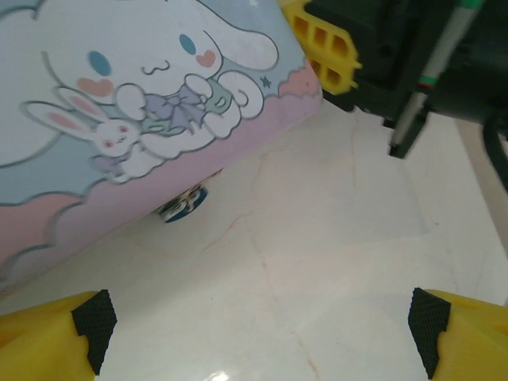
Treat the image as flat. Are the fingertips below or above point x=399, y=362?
above
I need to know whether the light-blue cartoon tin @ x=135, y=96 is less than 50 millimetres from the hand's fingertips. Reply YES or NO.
NO
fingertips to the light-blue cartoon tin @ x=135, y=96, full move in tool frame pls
left 38 millimetres, up 57 millimetres, forward 28 millimetres
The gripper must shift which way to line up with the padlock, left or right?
left
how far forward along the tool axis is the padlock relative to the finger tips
approximately 82 millimetres
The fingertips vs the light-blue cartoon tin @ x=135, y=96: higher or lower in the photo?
lower
